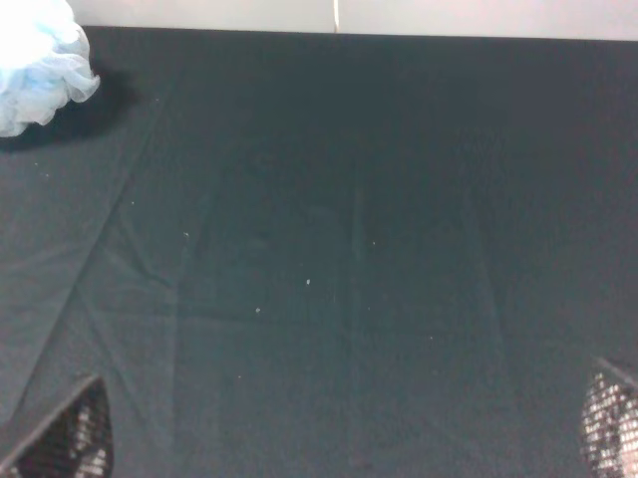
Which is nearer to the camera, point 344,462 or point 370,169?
point 344,462

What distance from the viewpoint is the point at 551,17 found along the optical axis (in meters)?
0.622

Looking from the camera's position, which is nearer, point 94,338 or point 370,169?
point 94,338

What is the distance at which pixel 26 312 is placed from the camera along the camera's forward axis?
0.445 metres

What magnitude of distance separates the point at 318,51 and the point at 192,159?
0.196 metres

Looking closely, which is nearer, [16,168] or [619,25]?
[16,168]

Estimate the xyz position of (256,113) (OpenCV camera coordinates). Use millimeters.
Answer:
(-62, -122, 582)

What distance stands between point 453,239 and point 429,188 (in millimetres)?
57

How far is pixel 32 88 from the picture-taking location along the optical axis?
0.555 meters

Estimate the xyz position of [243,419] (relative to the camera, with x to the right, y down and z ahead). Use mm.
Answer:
(-49, 114, 385)

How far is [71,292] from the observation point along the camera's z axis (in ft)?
1.494

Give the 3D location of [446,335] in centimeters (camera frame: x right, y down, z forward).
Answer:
(8.6, 6.5, 41.7)

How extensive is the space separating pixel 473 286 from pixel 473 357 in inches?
2.28

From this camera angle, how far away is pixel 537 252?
0.458 meters

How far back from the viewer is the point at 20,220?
504 millimetres

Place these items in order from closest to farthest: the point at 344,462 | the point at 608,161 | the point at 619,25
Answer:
1. the point at 344,462
2. the point at 608,161
3. the point at 619,25

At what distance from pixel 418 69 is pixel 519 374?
13.41 inches

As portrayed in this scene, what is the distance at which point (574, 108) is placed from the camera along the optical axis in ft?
1.846

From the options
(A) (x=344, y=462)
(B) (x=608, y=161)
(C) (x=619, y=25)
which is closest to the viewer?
(A) (x=344, y=462)

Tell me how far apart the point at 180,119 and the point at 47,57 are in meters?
0.125

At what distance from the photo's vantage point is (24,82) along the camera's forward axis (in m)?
0.548

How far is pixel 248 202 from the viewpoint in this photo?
1.660 feet

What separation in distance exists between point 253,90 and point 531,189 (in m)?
0.283
